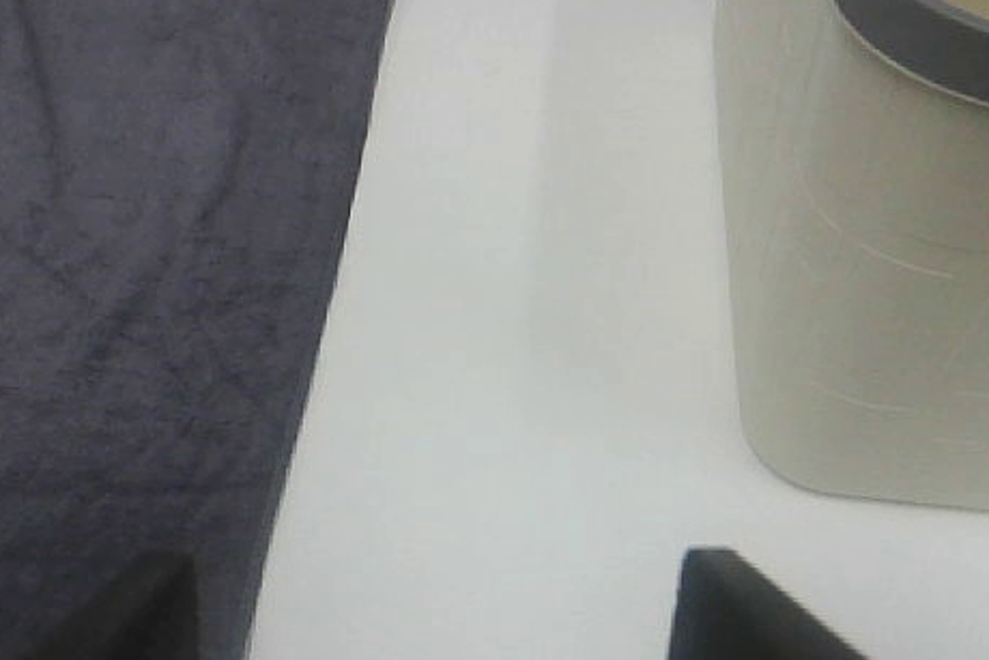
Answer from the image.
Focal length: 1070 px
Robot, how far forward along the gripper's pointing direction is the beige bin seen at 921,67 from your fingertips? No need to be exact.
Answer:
16 cm ahead.
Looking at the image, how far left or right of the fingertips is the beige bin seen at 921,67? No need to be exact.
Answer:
Around 12 cm to the right.
